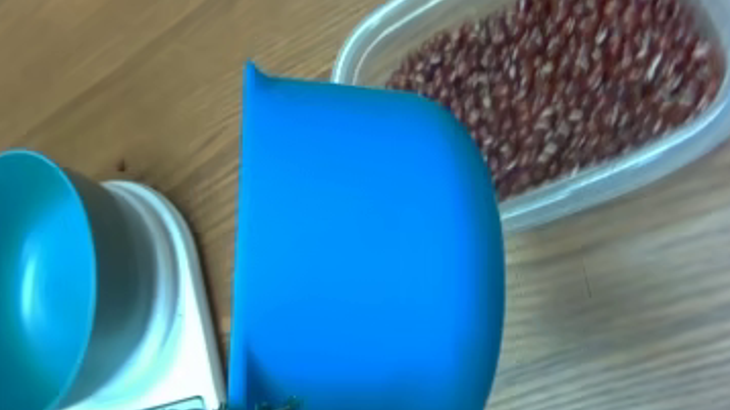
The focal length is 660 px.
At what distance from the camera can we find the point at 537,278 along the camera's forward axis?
1.106ft

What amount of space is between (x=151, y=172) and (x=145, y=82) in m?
0.07

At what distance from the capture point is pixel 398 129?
0.12m

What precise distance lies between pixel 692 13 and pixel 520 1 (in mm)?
68

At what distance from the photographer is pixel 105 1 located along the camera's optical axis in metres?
0.51

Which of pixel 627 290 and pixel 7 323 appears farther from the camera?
pixel 7 323

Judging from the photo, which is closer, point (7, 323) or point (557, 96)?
point (557, 96)

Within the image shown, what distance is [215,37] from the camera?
0.45 m

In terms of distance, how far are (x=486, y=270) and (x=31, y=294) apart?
1.361 ft

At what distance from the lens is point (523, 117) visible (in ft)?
0.99

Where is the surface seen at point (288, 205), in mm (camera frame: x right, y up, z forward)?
(-12, 0, 102)

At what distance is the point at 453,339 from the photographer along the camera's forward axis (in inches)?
4.19

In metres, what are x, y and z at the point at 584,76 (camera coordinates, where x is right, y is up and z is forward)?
(0.090, 0.054, 0.297)

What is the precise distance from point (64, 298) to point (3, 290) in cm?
4.7

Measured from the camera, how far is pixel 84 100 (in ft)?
1.64

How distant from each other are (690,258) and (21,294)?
40.0 centimetres

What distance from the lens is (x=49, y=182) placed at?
1.314 ft

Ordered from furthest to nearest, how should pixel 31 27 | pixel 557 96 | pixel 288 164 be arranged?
pixel 31 27 > pixel 557 96 > pixel 288 164

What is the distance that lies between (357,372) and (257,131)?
0.133 feet

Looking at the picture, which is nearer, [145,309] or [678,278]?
[678,278]

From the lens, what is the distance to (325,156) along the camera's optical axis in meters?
0.11

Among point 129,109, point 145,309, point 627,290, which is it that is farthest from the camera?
point 129,109

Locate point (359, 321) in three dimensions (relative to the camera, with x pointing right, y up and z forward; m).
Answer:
(-0.001, -0.018, 0.101)
